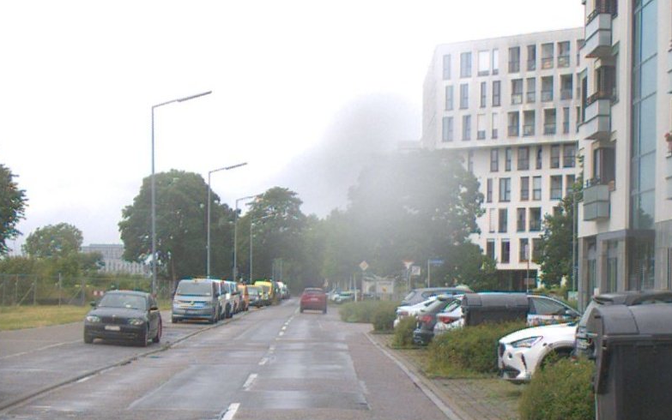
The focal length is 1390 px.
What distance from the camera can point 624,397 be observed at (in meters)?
11.9

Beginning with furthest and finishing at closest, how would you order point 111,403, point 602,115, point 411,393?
point 602,115, point 411,393, point 111,403

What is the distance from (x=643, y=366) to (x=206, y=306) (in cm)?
5112

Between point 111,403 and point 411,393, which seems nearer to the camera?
point 111,403

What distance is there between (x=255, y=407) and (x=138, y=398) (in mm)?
2495

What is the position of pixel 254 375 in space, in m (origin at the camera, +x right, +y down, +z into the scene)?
(-1.57, 3.05, 26.70)

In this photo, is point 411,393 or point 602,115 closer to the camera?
point 411,393

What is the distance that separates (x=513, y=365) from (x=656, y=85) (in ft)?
72.5

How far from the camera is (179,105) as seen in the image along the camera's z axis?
180 ft

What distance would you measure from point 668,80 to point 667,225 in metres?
4.06

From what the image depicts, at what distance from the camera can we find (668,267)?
39.4 m

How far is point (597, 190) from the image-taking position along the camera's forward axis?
163 ft

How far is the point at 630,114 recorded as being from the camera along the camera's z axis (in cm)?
4527

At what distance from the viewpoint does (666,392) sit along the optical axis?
11.9 meters

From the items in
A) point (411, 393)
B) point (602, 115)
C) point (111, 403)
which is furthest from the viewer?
point (602, 115)

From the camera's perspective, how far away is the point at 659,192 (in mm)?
40598

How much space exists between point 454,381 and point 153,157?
31155mm

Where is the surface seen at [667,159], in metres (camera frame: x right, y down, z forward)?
(9.58, -1.39, 40.04)

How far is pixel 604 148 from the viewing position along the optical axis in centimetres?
4953

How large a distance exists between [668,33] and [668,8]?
2.20ft

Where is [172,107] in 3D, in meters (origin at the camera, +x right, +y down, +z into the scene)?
(-6.41, -3.82, 54.94)

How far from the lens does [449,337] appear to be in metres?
26.9
